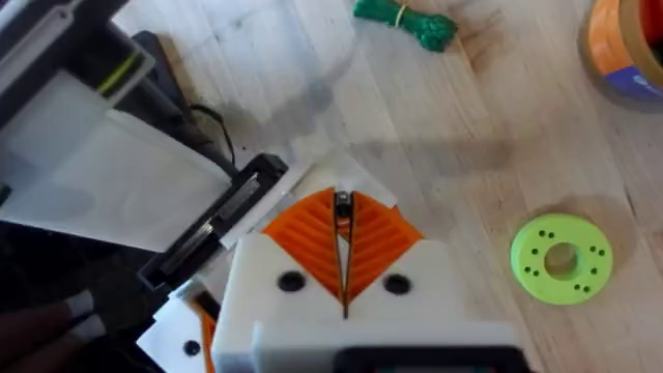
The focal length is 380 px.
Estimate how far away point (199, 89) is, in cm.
40.7
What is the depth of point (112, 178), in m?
0.16
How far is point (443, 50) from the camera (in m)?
0.37
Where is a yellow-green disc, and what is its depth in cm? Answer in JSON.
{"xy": [567, 288], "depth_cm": 36.5}
